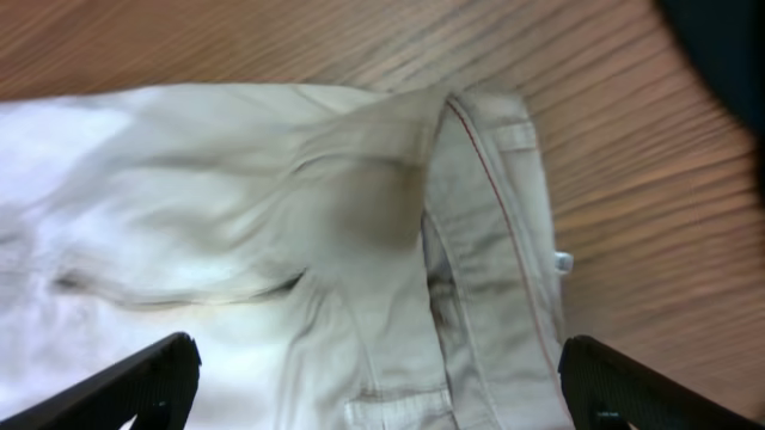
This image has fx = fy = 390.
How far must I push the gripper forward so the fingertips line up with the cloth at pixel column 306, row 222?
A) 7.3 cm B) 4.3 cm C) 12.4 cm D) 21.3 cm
C)
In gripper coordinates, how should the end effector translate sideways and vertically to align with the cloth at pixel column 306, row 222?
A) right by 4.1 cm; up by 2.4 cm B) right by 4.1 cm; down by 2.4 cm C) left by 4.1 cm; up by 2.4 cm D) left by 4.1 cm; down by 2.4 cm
D)
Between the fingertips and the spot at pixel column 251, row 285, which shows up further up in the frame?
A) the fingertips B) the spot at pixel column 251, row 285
B)
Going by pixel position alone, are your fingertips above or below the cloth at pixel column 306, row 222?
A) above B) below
B)
